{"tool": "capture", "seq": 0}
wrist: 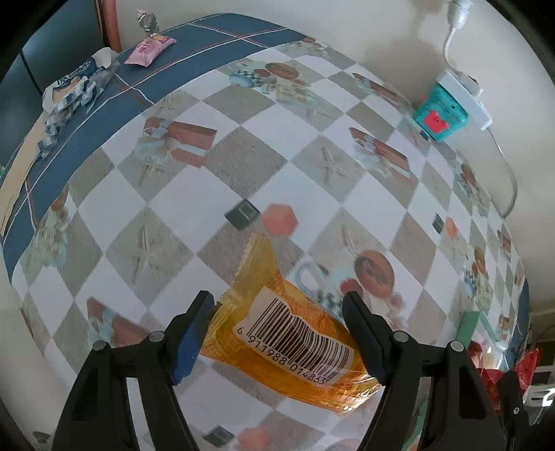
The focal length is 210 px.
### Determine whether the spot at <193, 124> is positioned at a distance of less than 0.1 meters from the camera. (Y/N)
N.

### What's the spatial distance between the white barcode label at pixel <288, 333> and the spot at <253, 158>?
0.159 meters.

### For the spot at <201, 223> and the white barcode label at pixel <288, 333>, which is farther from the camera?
The spot at <201, 223>.

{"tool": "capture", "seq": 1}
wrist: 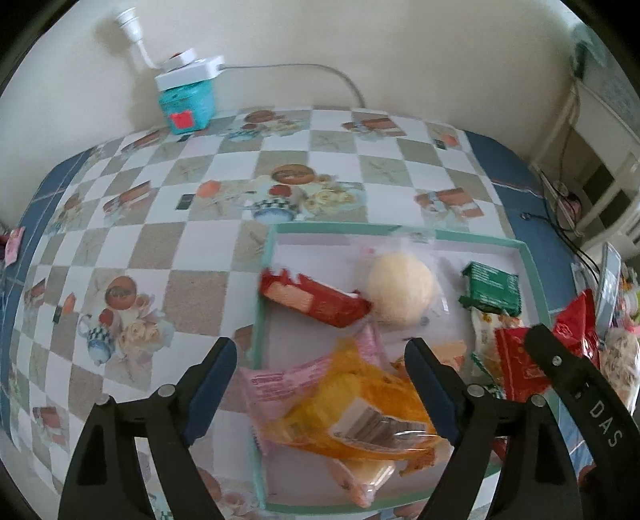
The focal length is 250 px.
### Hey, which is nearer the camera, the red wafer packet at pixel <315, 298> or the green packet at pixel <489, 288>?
The red wafer packet.

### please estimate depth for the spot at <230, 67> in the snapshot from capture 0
0.225 meters.

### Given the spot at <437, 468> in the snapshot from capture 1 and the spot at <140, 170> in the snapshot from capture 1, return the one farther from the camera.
The spot at <140, 170> in the snapshot from capture 1.

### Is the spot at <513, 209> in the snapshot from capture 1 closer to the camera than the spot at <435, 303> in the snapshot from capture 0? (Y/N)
N.

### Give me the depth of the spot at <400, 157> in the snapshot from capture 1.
0.304 meters.

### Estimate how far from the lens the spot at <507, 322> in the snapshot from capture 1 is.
0.176 meters.

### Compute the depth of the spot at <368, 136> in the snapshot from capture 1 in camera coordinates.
0.324 meters.

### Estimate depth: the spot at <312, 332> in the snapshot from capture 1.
0.193 meters.

